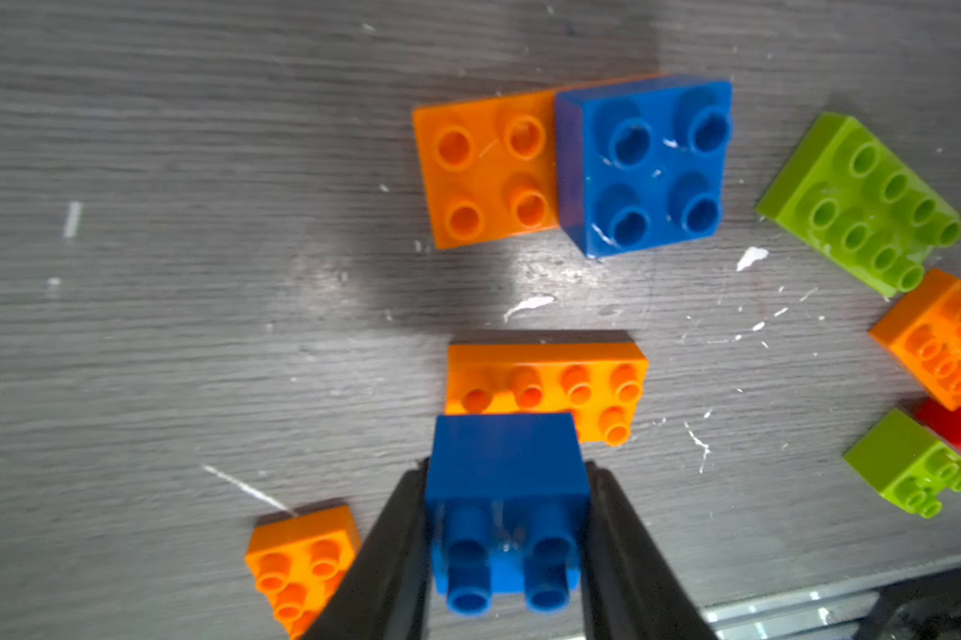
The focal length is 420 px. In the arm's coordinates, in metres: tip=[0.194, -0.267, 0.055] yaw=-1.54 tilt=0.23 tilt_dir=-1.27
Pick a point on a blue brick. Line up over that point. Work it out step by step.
Blue brick: at (504, 449)
Going straight down, the gripper lands at: (496, 497)
Gap right in the picture ≈ 0.000 m
Gap up in the picture ≈ 0.022 m
Picture right, in the arm's axes = (cos(yaw), sin(yaw)) = (cos(-1.54), sin(-1.54)) = (0.031, -1.000)
Picture up, in the arm's axes = (-sin(yaw), cos(yaw)) = (1.000, 0.031)
Move = gap right × picture right + gap up × picture up = 0.000 × (0.031, -1.000) + 0.022 × (1.000, 0.031) = (0.022, 0.001) m
New position = tip + move = (0.194, -0.267) + (0.022, 0.001) = (0.216, -0.266) m
Distance to move = √(0.022² + 0.001²) = 0.022 m
Lined up to begin with (within 0.02 m)? 0.022 ≥ 0.02, so no
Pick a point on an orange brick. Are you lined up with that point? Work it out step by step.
Orange brick: at (544, 383)
Going straight down, the gripper lands at: (496, 497)
Gap right in the picture ≈ 0.021 m
Gap up in the picture ≈ 0.003 m
Picture right, in the arm's axes = (cos(yaw), sin(yaw)) = (cos(-1.54), sin(-1.54)) = (0.031, -1.000)
Picture up, in the arm's axes = (-sin(yaw), cos(yaw)) = (1.000, 0.031)
Move = gap right × picture right + gap up × picture up = 0.021 × (0.031, -1.000) + 0.003 × (1.000, 0.031) = (0.004, -0.021) m
New position = tip + move = (0.194, -0.267) + (0.004, -0.021) = (0.198, -0.288) m
Distance to move = √(0.004² + (-0.021)²) = 0.021 m
Lined up (within 0.02 m)? 0.021 ≥ 0.02, so no
